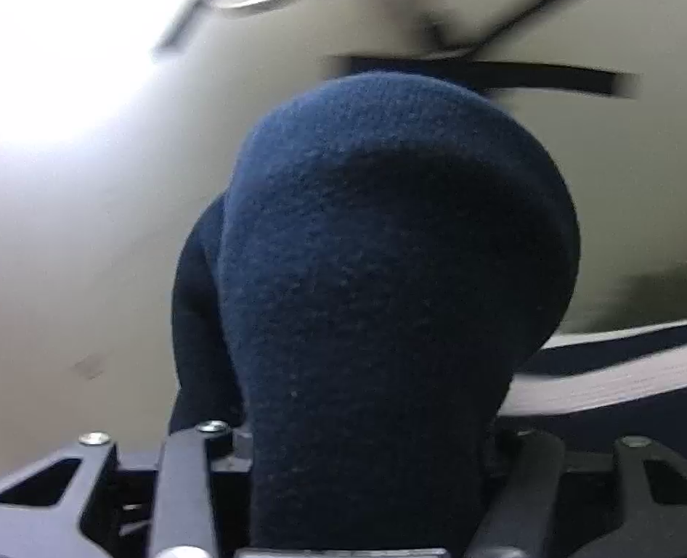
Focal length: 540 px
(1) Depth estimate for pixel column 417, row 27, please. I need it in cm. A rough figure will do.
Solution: 35
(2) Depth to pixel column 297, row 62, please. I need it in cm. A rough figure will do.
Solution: 39
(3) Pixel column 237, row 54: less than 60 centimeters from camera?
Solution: Yes.
